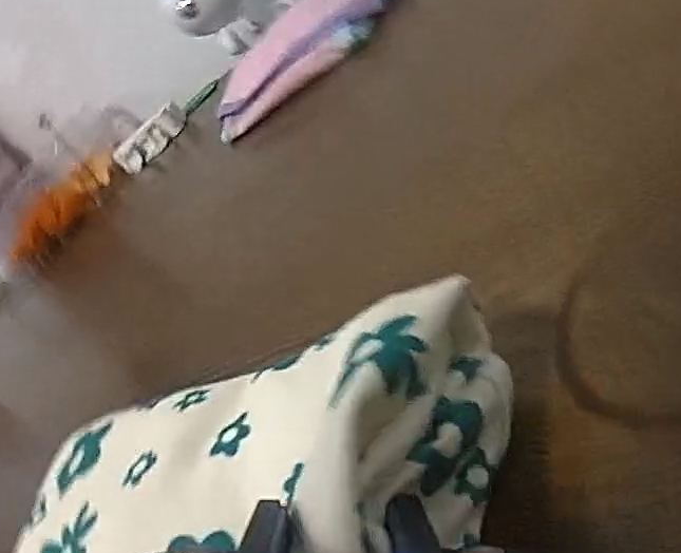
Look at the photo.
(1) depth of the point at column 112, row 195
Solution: 82.6 centimeters
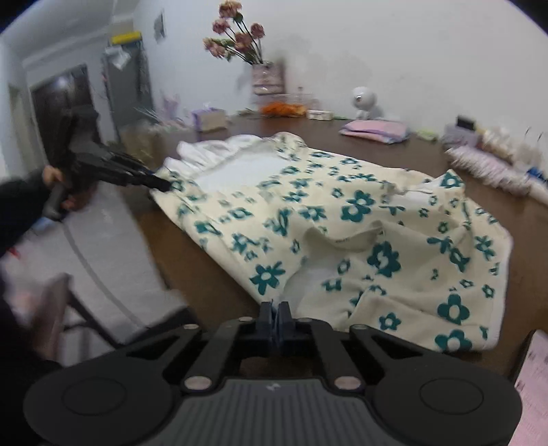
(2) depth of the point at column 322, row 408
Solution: 4.7 centimeters
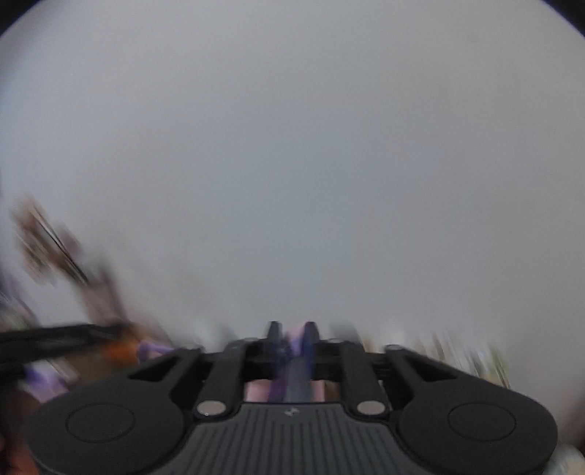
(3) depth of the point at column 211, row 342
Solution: 69.7 centimeters
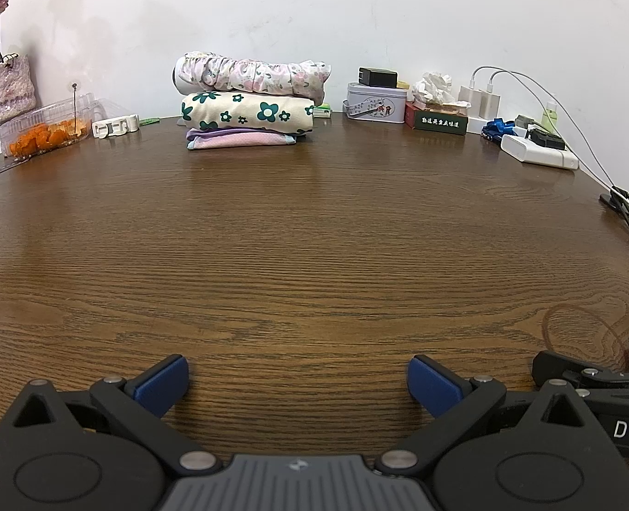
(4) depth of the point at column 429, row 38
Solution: 55.4 centimeters
